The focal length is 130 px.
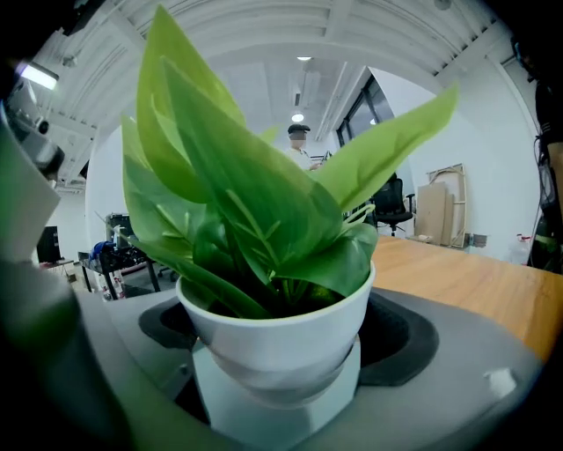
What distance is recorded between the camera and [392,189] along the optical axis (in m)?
1.72

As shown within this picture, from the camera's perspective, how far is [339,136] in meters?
5.17

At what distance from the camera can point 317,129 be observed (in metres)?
5.75

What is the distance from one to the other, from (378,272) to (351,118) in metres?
6.17

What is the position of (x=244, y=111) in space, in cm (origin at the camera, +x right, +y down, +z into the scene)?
(-150.0, -456.8, 435.9)

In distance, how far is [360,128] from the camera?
3714mm

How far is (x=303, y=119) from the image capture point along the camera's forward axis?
5131mm

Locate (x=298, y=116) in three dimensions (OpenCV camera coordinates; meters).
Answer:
(0.765, -4.621, 4.811)

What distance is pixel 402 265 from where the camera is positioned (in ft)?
1.08

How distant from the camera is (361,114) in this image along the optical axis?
11.272 ft

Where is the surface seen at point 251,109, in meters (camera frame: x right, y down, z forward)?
(-1.203, -4.598, 4.326)

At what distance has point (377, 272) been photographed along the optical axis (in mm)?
335

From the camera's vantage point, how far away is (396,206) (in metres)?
1.70
